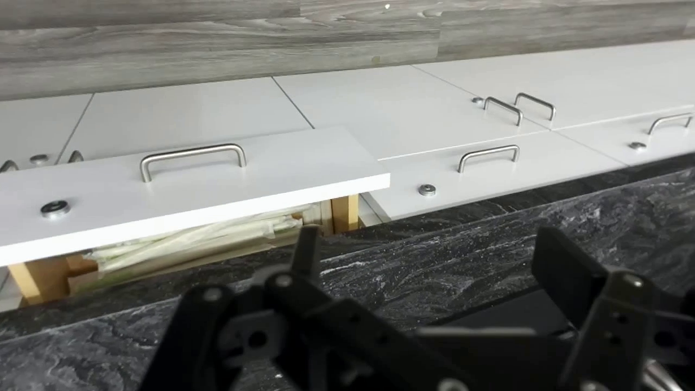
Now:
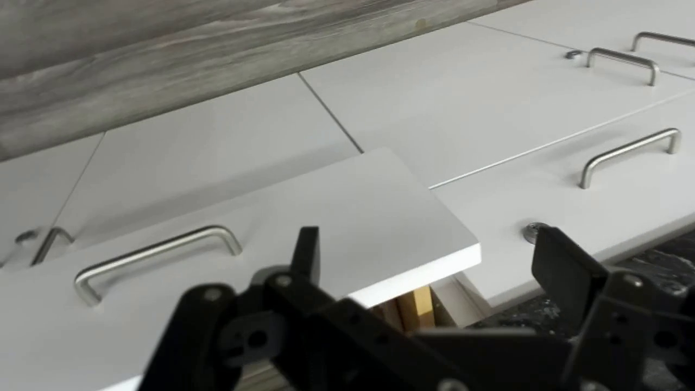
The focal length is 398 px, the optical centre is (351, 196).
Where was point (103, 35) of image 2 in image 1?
[107, 11]
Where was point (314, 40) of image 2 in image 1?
[289, 54]
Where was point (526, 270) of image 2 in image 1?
[414, 206]
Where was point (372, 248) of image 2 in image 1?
[328, 171]
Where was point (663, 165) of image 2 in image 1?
[509, 167]
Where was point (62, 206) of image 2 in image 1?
[70, 140]
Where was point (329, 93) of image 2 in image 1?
[298, 95]
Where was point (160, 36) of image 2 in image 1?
[158, 23]
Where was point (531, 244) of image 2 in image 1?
[423, 196]
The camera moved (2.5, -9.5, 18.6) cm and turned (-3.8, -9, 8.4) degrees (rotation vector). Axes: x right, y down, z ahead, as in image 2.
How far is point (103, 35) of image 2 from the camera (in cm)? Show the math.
Match in image 1: (107, 11)
Lens distortion: small
Without the rotation = (107, 11) rotated by (3.8, 9, -8.4) degrees = (156, 27)
Shift in x = 156 - 103 = 53 px
Pixels from centre = 156 - 351 = -195 px
Depth = (focal length * move right - pixels from centre * move ahead) / shift = (398 * 2.5 - (-195) * 18.6) / 53 = (995 - (-3627)) / 53 = 4622 / 53 = 87.2 cm
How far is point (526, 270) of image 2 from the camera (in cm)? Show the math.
Match in image 1: (414, 206)
Lens distortion: small
Without the rotation = (414, 206) rotated by (3.8, 9, -8.4) degrees = (479, 165)
Shift in y = 165 - 270 = -105 px
Pixels from centre = 165 - 196 = -31 px
Depth = (focal length * move down - pixels from centre * move ahead) / shift = (398 * (-9.5) - (-31) * 18.6) / (-105) = (-3781 - (-576.6)) / (-105) = -3204.4 / (-105) = 30.5 cm
